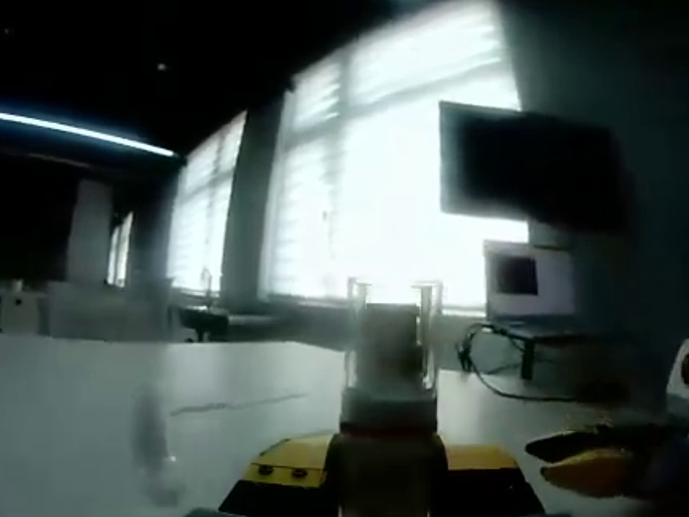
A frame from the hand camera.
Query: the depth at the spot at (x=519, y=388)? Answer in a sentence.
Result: Looking through the camera, the spot at (x=519, y=388) is about 0.60 metres away.
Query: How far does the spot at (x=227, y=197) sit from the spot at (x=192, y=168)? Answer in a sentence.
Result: The actual distance between the spot at (x=192, y=168) and the spot at (x=227, y=197) is close to 1.25 metres.
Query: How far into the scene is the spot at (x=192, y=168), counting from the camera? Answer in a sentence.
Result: The depth of the spot at (x=192, y=168) is 3.69 metres.
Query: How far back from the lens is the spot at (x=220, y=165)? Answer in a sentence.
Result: Relative to the camera, the spot at (x=220, y=165) sits at a depth of 3.12 metres.
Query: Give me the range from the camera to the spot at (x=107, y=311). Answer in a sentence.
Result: The spot at (x=107, y=311) sits 0.91 metres from the camera.
